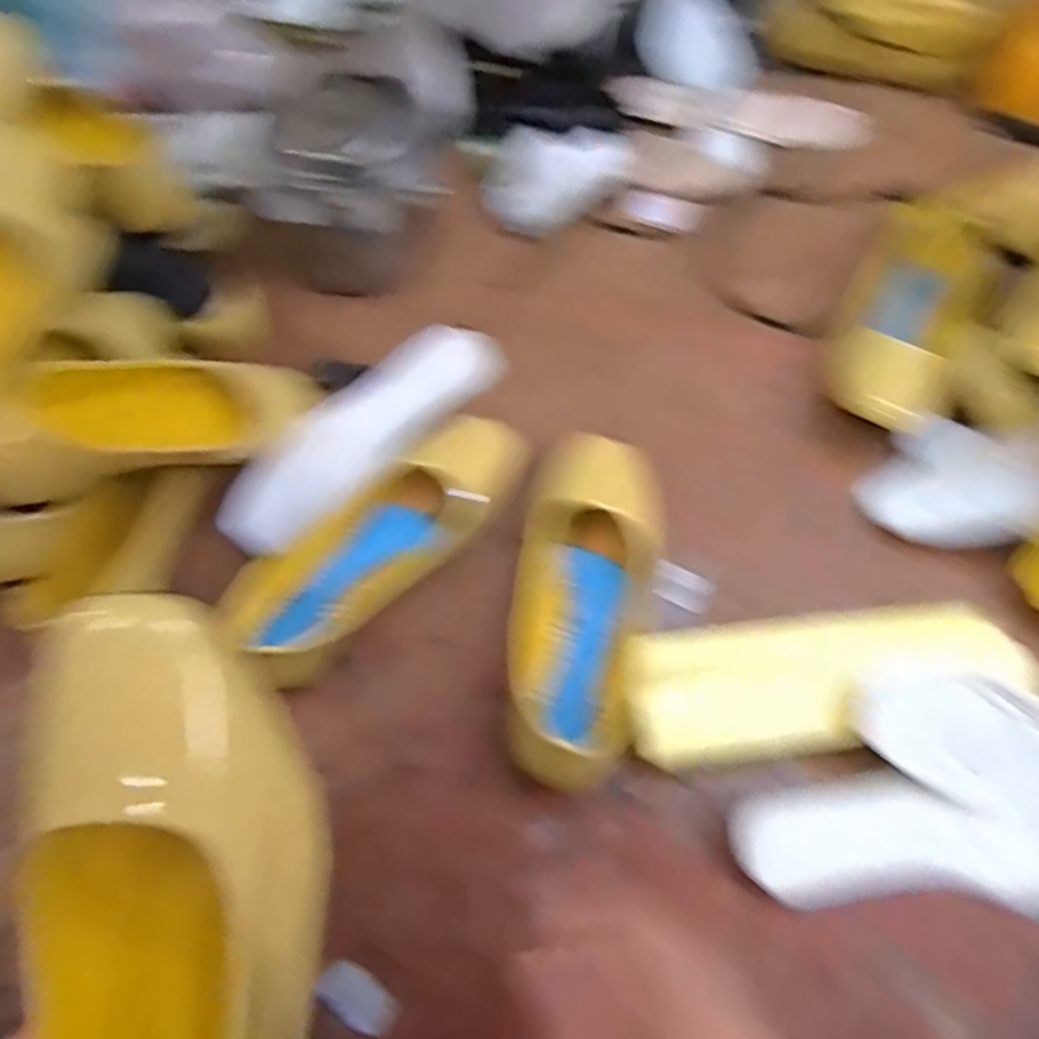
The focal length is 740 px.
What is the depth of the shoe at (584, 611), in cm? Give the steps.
Opposite edges: (609, 439), (548, 786)
Actual span across the view ≈ 23.5 cm
Span in the image = √((609 - 548)² + (786 - 439)²) = 352 px
Distance from the camera = focal length × actual span / span in the image = 740 × 23.5 / 352 = 49.4 cm
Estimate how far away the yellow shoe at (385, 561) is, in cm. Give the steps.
Opposite edges: (245, 652), (505, 423)
Actual span across the view ≈ 23.5 cm
Span in the image = √((505 - 245)² + (652 - 423)²) = 346 px
Distance from the camera = focal length × actual span / span in the image = 740 × 23.5 / 346 = 50.3 cm
